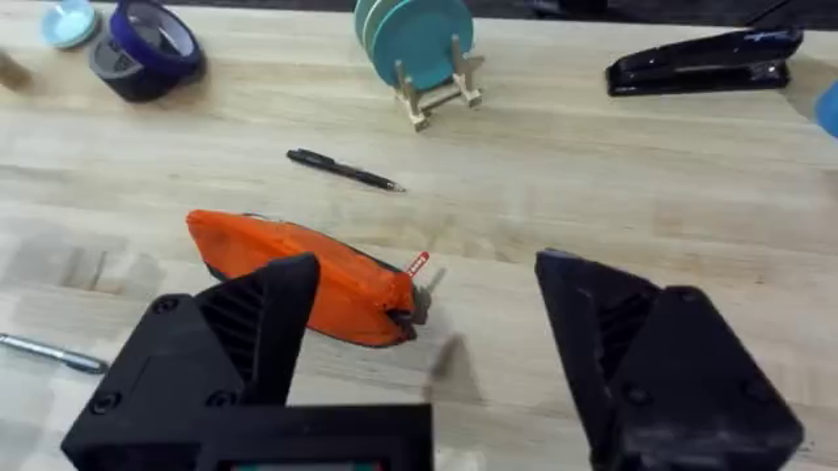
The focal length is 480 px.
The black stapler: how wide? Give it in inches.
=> 2.3 inches
